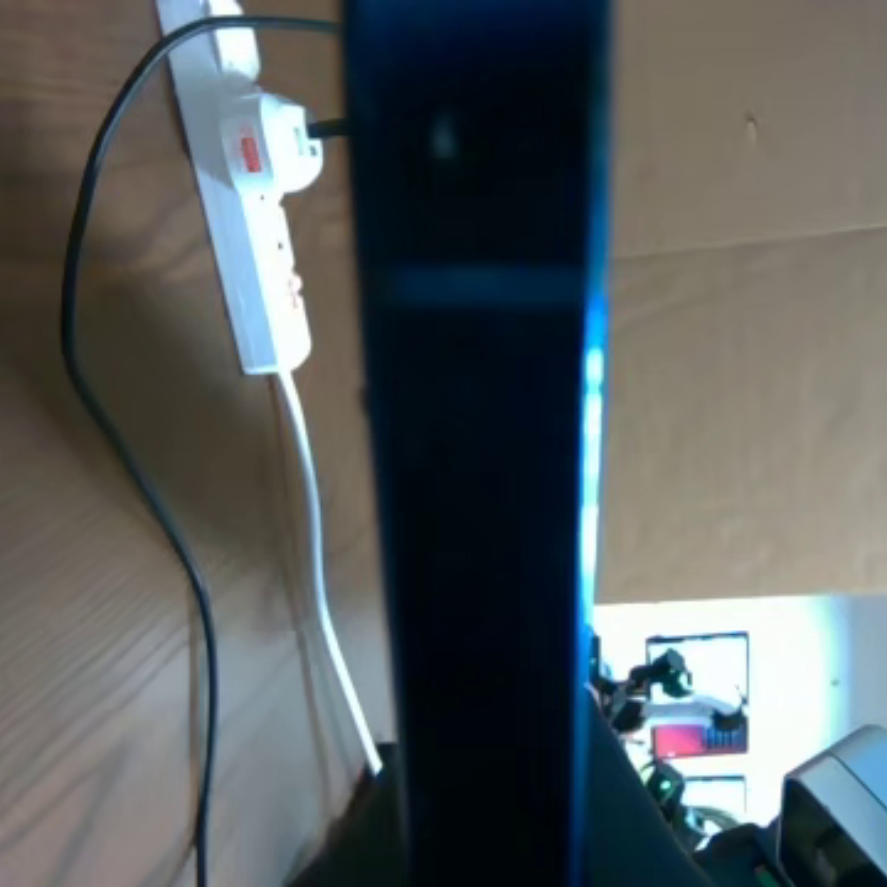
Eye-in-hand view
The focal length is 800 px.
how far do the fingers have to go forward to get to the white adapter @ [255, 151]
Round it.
Only counting the approach direction, the white adapter @ [255, 151] is forward of the fingertip plane by 37 cm.
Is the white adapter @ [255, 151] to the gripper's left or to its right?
Compared with the jaws, the white adapter @ [255, 151] is off to the left.
